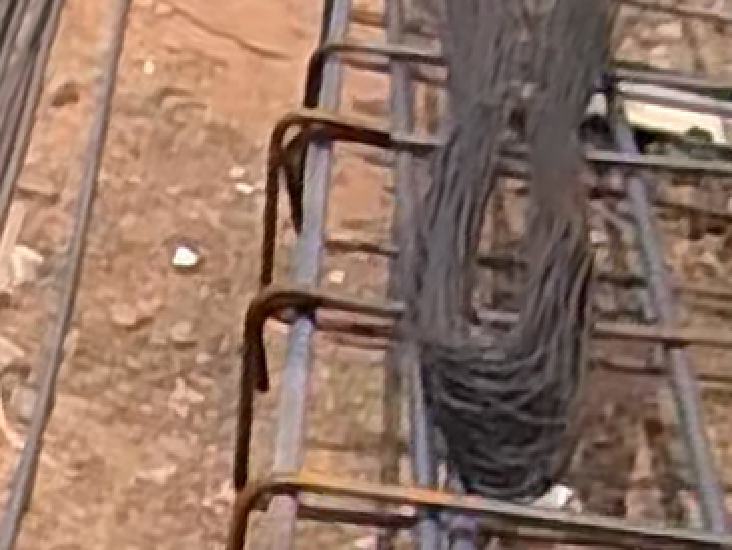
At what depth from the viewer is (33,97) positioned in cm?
117.2

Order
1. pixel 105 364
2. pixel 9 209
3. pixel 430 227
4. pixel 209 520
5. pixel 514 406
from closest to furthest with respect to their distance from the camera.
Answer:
pixel 514 406 < pixel 430 227 < pixel 209 520 < pixel 105 364 < pixel 9 209

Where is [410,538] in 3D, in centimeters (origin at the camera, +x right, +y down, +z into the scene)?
(2.2, 13.4, 82.2)

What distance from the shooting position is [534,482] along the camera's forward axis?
58.6 centimetres

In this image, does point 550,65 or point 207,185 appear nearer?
point 550,65

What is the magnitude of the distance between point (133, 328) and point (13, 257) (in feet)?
0.32

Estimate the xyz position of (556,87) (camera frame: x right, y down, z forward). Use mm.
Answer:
(93, -91, 796)

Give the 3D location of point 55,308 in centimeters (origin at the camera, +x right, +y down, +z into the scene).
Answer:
(-18.7, 2.0, 95.6)

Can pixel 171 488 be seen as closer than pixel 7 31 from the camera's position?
Yes

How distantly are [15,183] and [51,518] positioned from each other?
32.2 cm

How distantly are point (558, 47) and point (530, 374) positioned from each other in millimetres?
321

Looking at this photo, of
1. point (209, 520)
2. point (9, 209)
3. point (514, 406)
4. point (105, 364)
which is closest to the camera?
point (514, 406)

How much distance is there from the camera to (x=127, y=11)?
4.185 feet

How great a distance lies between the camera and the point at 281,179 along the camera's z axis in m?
0.81

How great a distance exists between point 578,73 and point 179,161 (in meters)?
0.39

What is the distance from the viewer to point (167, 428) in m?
0.88

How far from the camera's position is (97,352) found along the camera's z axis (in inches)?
36.41

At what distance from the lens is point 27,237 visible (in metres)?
1.01

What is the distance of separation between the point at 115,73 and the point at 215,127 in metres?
0.11

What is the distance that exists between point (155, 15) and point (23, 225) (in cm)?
36.7

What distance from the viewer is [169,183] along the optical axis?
3.565ft

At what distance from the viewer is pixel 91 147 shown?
3.709 ft

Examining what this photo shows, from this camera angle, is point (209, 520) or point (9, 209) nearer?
point (209, 520)
